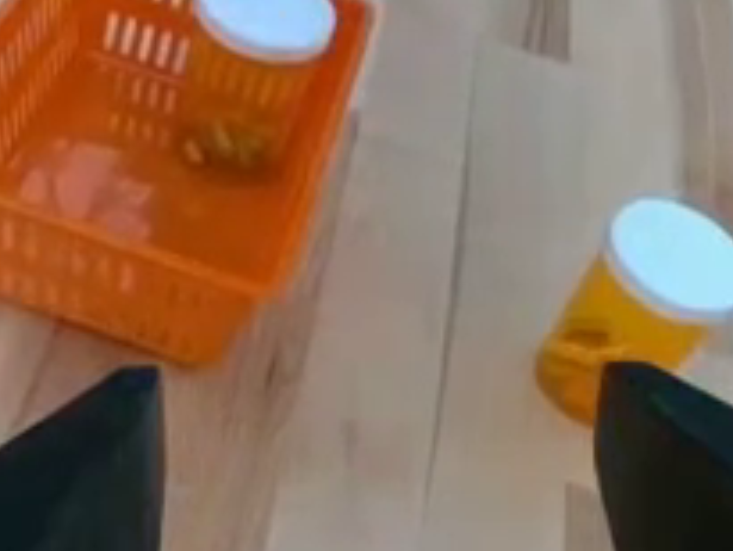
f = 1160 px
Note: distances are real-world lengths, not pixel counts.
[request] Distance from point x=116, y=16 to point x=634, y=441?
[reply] About 36.2 cm apart.
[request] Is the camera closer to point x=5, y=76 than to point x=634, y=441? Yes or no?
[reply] No
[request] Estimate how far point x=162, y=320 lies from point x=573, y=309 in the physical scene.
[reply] ~13.4 cm
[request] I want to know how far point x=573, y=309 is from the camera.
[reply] Point x=573, y=309 sits about 38.0 cm away.
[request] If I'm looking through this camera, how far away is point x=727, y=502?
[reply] Around 8.2 cm.
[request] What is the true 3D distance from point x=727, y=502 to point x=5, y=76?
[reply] Around 32.4 cm.
